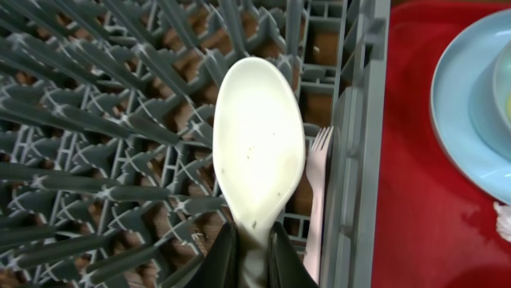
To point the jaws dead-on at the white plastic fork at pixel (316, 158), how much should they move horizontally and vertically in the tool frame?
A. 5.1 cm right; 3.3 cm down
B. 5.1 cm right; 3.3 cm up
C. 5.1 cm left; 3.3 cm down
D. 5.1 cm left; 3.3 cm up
A
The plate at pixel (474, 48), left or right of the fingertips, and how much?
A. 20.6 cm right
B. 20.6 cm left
A
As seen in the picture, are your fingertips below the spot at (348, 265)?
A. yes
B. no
B
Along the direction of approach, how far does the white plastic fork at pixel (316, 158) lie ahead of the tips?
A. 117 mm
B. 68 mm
A
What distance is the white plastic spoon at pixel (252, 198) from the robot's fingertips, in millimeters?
14 mm
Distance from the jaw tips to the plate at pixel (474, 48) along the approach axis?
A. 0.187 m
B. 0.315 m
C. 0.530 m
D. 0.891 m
A
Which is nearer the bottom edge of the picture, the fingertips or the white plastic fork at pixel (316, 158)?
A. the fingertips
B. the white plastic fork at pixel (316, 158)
A
